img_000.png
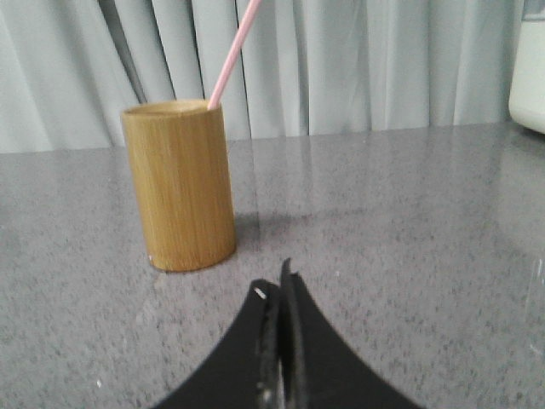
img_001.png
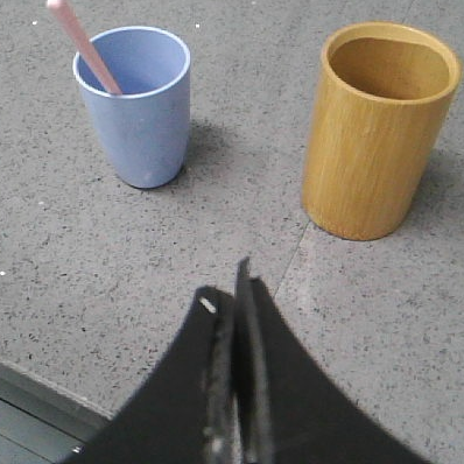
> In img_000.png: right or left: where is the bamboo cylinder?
Left
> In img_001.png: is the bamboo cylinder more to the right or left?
Right
